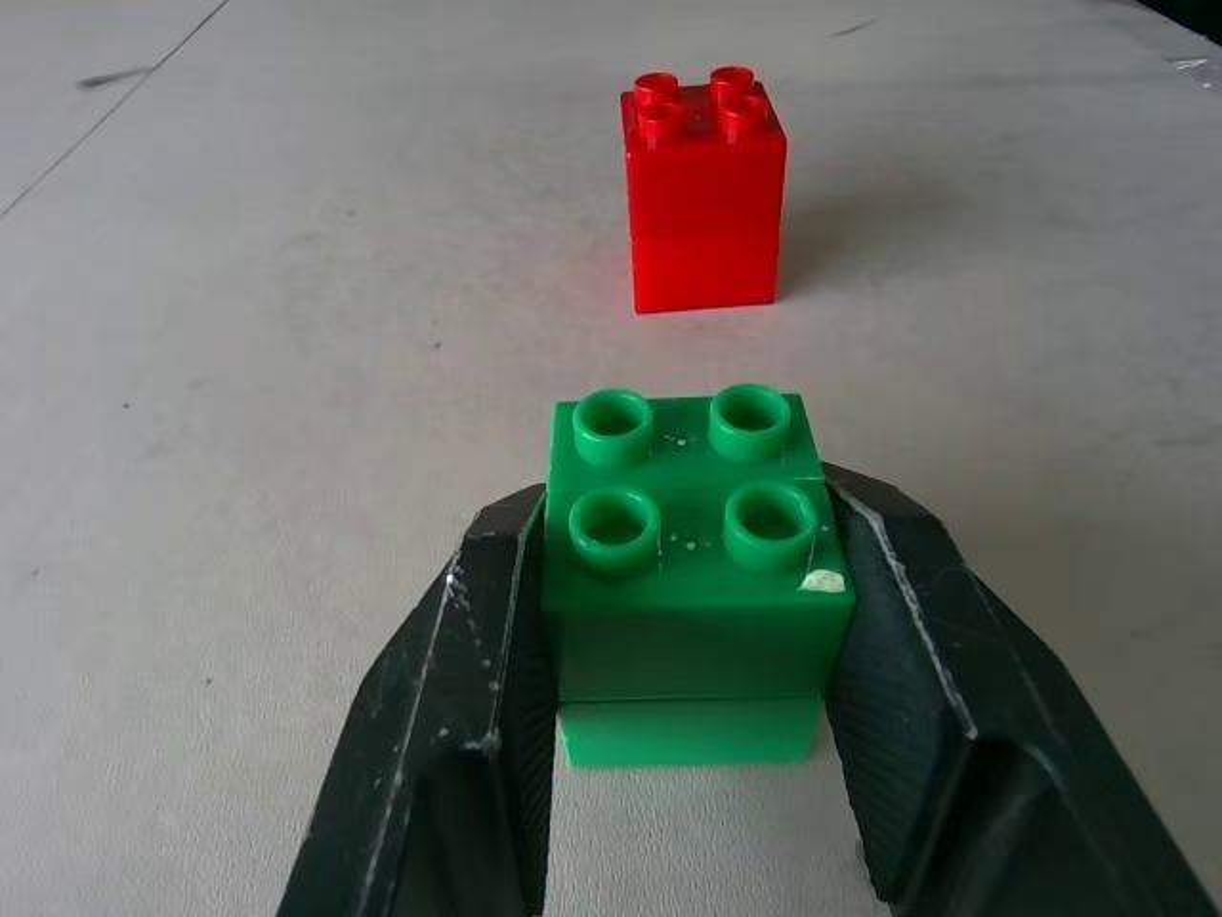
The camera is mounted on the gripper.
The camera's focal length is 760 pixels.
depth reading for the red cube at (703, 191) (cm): 14.5
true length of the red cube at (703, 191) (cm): 4.5
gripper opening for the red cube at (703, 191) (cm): 3.0
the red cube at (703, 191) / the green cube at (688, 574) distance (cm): 9.4
